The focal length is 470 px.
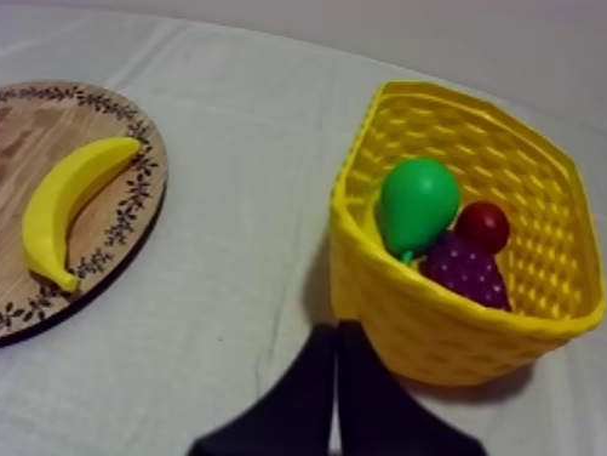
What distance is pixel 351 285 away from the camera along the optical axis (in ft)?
0.826

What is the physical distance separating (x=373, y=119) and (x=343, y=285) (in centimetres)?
12.8

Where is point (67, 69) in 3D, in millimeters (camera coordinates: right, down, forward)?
(-277, -180, 473)

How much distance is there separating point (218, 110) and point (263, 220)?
15.3 cm

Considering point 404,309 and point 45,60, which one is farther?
point 45,60

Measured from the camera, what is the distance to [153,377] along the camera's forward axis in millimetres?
265

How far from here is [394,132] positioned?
1.240 feet

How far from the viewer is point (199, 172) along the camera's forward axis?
1.289 feet

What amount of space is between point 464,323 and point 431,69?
0.489 m

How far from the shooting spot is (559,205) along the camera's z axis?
1.119 ft

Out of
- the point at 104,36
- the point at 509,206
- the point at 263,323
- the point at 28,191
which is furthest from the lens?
the point at 104,36

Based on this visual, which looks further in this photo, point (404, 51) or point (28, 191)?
point (404, 51)

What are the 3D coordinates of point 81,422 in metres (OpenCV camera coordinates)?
(-0.131, 0.111, 0.235)

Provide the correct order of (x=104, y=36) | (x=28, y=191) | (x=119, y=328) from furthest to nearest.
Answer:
(x=104, y=36), (x=28, y=191), (x=119, y=328)

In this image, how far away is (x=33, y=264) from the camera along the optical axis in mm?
270

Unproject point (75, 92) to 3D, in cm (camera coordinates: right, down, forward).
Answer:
(-23.5, -13.6, 42.6)

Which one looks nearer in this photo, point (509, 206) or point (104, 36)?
point (509, 206)

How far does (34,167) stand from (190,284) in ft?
0.610

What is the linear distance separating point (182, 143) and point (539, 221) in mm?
321

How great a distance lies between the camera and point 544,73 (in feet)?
1.929

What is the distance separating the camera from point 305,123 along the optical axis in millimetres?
471

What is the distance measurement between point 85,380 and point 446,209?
0.924 ft

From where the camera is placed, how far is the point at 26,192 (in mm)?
340
